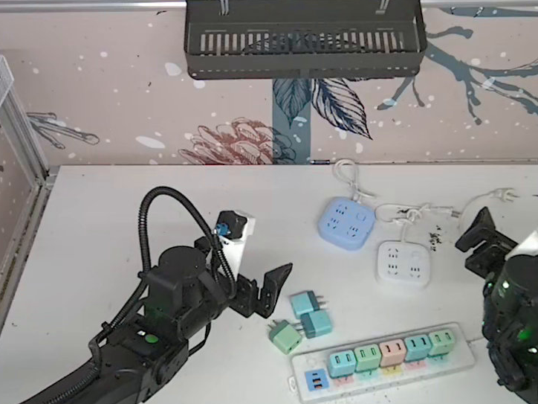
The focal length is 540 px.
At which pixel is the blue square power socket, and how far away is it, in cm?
(343, 222), 108.9 cm
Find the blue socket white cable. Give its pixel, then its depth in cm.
(355, 191), 116.5 cm
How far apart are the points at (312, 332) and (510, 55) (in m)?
0.671
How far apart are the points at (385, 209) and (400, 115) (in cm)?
21.0
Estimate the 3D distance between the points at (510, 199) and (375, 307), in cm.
40.1
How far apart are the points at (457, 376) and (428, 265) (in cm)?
21.4
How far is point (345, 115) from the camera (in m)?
1.191
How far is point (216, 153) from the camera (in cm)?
125.1
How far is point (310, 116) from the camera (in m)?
1.185
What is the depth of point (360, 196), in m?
1.145
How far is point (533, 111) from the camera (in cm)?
116.9
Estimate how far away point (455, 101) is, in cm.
115.6
